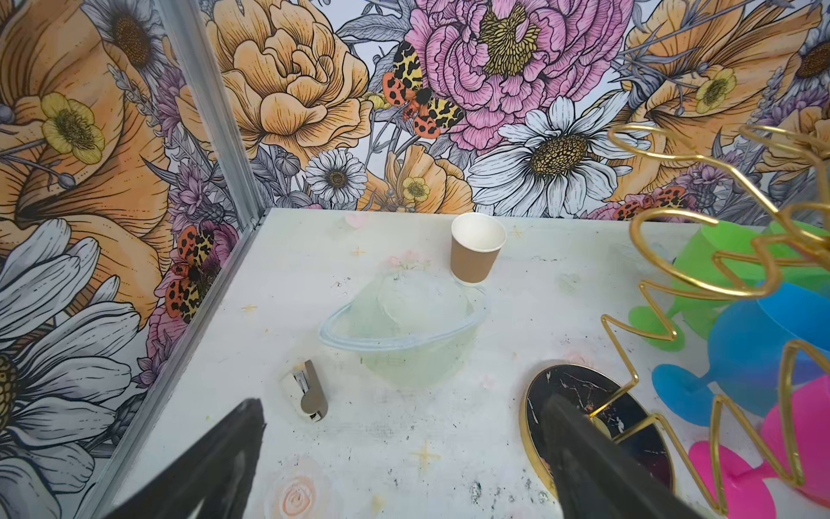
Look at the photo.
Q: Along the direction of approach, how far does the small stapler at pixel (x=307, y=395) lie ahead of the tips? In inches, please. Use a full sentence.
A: The approach-axis offset between the TCP and the small stapler at pixel (x=307, y=395) is 7 in.
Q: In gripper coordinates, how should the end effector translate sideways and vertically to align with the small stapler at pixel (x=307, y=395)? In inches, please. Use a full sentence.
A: The in-plane displacement from the gripper axis to the small stapler at pixel (x=307, y=395) amounts to 4 in to the left and 8 in down.
